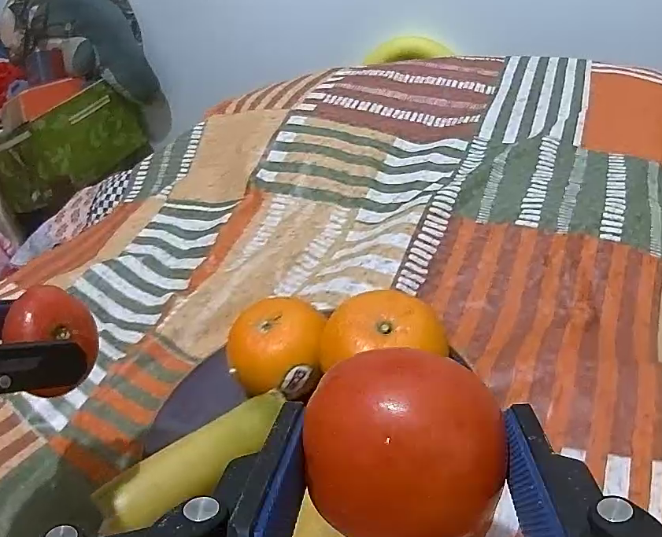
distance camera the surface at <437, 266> 342 mm
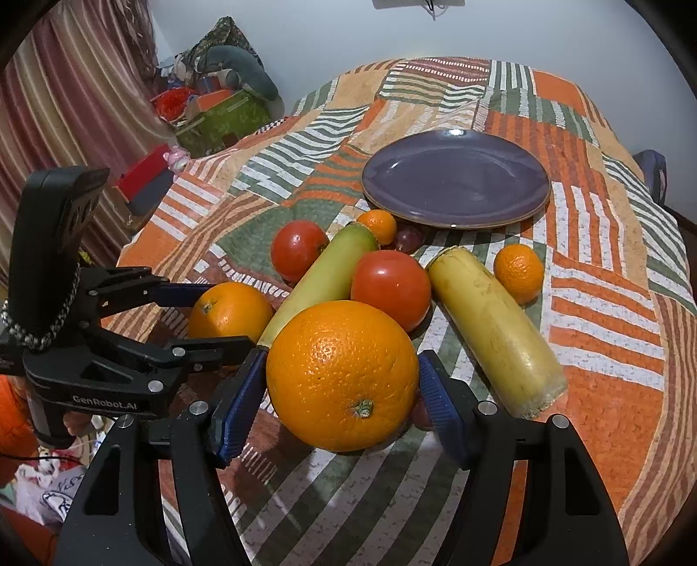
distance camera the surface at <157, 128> 1146 mm
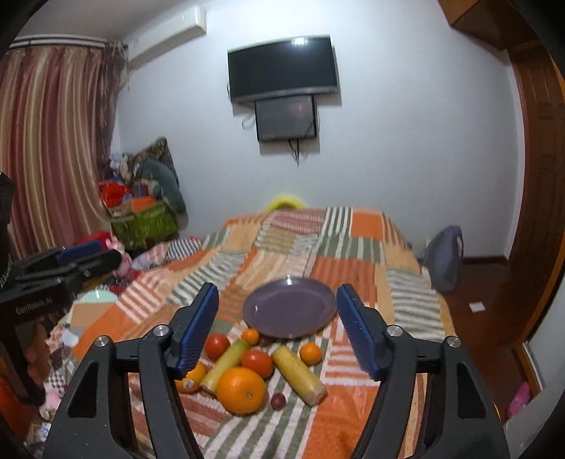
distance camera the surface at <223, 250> 718 mm
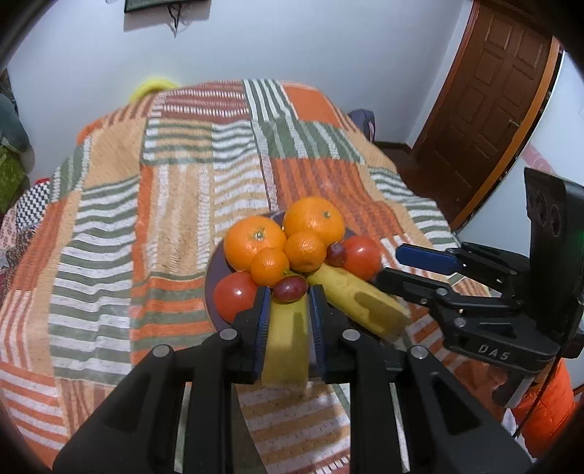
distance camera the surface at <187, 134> 319 mm
